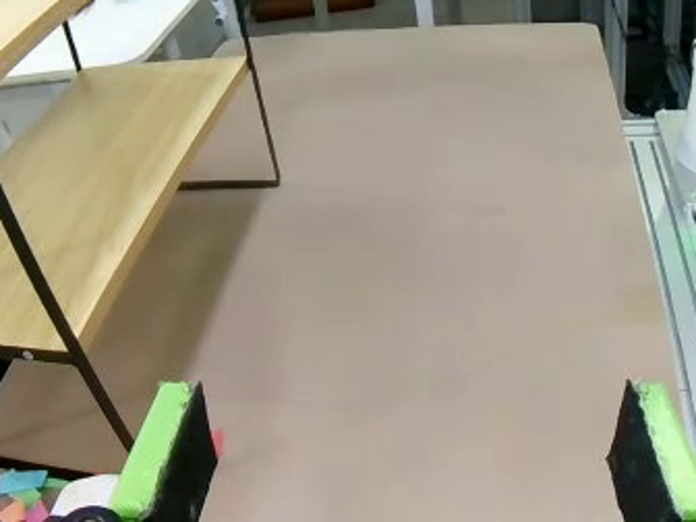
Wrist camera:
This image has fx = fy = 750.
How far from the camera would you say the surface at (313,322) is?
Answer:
~67.1 centimeters
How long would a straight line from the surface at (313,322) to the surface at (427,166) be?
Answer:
~25.2 centimeters
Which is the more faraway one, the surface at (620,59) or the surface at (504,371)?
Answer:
The surface at (620,59)
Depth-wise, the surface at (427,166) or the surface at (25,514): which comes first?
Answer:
The surface at (25,514)
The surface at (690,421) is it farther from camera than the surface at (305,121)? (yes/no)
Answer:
No
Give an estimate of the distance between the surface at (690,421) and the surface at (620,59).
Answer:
~168.8 centimeters
